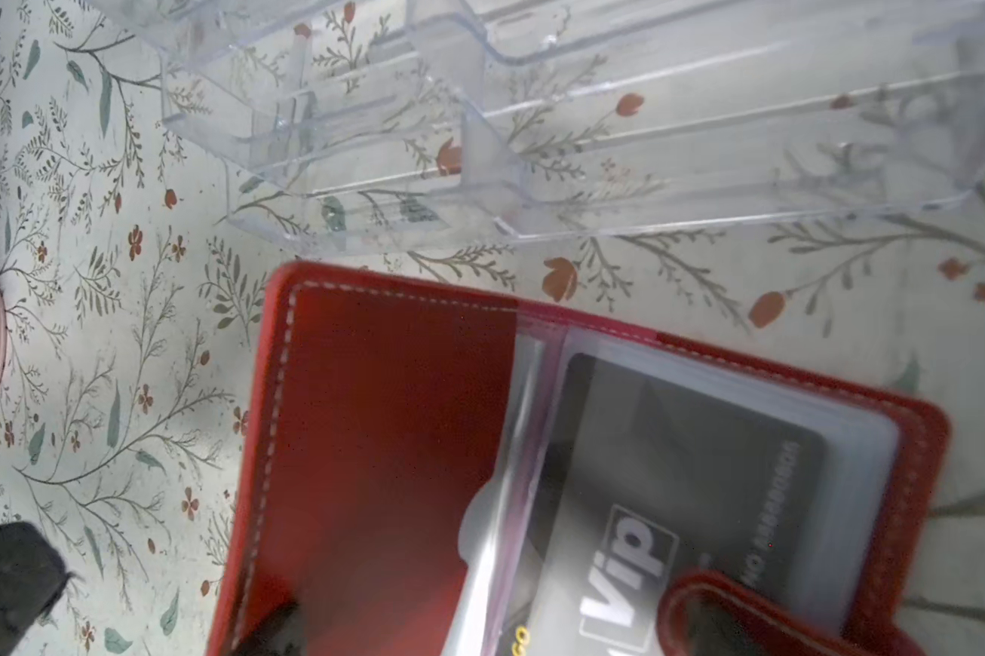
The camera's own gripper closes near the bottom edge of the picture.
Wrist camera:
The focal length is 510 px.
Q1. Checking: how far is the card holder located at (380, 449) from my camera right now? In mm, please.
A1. 101mm.

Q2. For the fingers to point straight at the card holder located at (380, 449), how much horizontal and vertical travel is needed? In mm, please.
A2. Left by 25mm, up by 26mm.

